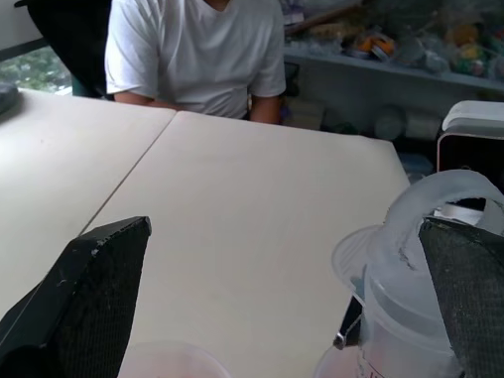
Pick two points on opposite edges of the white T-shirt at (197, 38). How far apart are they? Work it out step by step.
Actual size ≈ 45.1 cm
Edge pixels: (109, 23), (282, 53)
Apparent size = √((282 − 109)² + (53 − 23)²) = 176 px
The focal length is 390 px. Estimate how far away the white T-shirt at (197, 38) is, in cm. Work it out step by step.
Distance from the camera = focal length × actual size ÷ apparent size = 390 × 45.1 ÷ 176 = 99.9 cm
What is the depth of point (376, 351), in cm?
15.3
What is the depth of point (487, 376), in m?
0.073
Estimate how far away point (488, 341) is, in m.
0.073
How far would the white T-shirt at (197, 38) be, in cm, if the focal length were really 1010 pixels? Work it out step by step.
Distance from the camera = focal length × actual size ÷ apparent size = 1010 × 45.1 ÷ 176 = 258.8 cm
